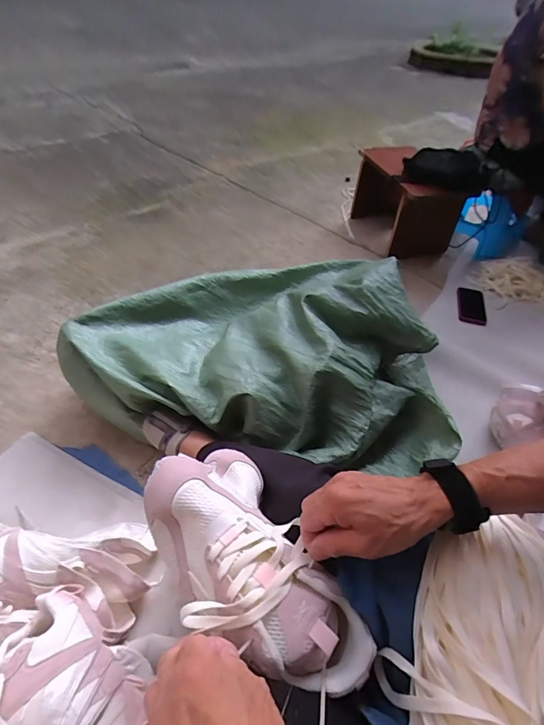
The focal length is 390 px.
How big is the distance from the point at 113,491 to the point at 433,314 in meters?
1.029

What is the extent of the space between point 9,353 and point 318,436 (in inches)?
35.07

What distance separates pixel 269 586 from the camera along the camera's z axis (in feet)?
1.051

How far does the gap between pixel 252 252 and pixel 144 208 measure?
752mm

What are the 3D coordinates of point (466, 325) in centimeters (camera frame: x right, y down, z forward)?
(60.7, -11.7, 121.4)

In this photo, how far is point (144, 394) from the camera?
755mm

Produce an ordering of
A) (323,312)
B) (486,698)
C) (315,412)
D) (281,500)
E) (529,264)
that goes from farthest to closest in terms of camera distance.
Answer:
1. (529,264)
2. (323,312)
3. (315,412)
4. (281,500)
5. (486,698)

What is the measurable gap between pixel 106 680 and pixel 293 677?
26.7 centimetres

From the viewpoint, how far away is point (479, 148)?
4.343 feet

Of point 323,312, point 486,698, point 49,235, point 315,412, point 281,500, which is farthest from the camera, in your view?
point 49,235

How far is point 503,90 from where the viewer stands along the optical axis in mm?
1205

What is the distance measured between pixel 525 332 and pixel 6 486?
143.7 centimetres

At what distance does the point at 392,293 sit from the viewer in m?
0.858

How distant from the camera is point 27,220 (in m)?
1.698

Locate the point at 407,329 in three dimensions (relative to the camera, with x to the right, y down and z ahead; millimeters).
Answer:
(291, -71, 834)

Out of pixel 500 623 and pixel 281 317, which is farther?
pixel 281 317

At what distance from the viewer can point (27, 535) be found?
1.847ft

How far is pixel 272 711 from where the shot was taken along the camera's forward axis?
0.223 metres

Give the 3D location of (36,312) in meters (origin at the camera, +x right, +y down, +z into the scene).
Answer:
(-0.729, -0.154, 1.204)

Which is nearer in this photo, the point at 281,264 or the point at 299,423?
the point at 299,423

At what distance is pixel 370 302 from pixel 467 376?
0.388 meters

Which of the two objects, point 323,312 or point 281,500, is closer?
point 281,500

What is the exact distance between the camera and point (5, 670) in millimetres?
409
